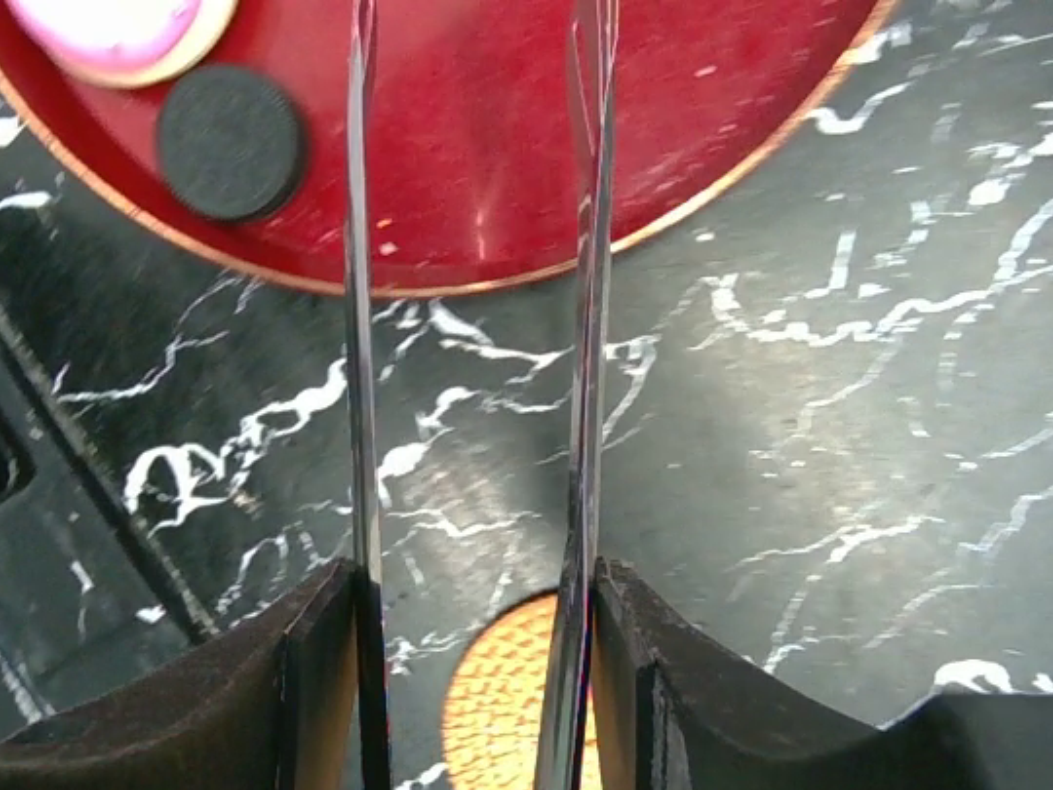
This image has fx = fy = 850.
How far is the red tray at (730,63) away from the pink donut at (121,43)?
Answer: 17.5 cm.
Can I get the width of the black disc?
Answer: 4.5 cm.
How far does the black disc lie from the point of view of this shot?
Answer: 25.1 cm.
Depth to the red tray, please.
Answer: 24.4 cm.
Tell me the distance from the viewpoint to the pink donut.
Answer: 24.0 cm.
